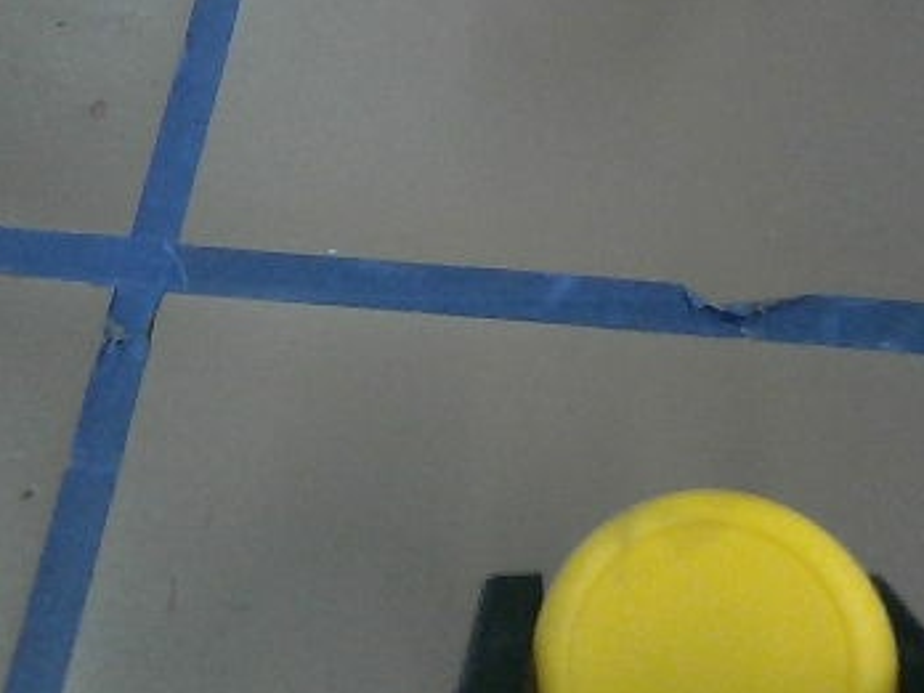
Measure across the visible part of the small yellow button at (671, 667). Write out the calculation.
Physical span ≈ 3.8 cm
Opposite edges: (537, 667), (896, 667)
Span in pixels = 896 - 537 = 359 px
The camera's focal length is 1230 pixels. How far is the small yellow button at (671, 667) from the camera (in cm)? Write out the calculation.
Distance from the camera = focal length * physical span / span in pixels = 1230 * 3.8 / 359 = 13.0 cm
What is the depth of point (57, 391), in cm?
23.1
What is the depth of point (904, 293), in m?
0.227
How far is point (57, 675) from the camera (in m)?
0.210
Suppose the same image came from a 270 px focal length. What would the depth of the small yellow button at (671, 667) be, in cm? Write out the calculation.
Distance from the camera = focal length * physical span / span in pixels = 270 * 3.8 / 359 = 2.9 cm
